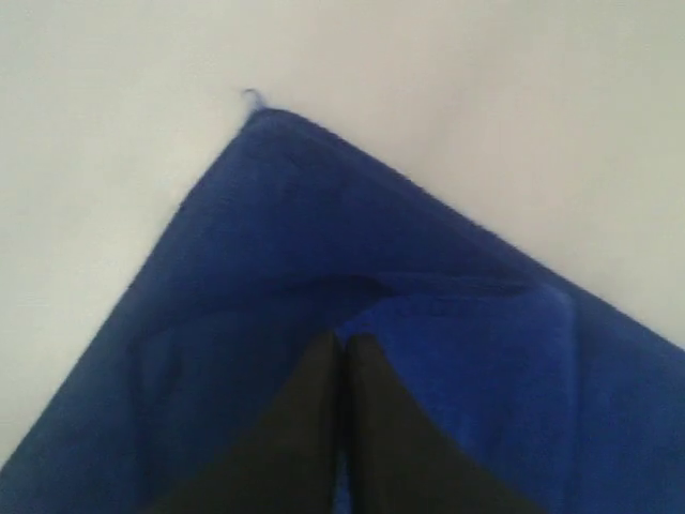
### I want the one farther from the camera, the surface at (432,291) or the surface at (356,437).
the surface at (432,291)

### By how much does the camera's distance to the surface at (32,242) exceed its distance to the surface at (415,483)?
0.164 m

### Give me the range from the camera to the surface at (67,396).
0.214 m

